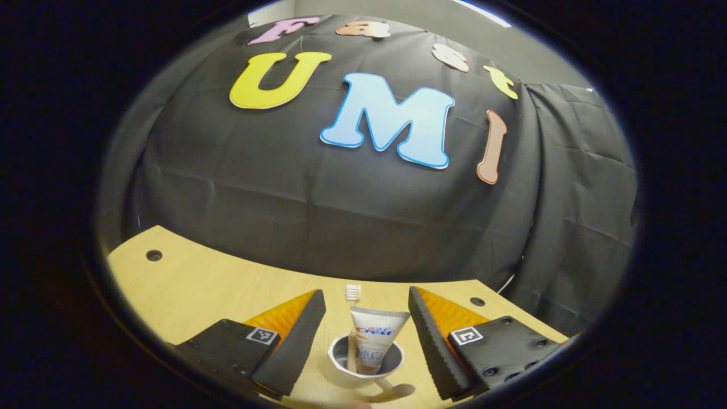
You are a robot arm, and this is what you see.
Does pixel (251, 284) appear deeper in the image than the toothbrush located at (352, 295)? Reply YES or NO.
YES
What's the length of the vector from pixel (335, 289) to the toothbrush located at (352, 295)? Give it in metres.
0.272 metres
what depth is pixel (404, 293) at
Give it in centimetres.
43.8 centimetres
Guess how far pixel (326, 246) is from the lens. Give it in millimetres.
542 millimetres
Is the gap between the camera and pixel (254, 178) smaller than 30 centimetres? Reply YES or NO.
NO
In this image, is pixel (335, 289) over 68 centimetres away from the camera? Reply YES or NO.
NO
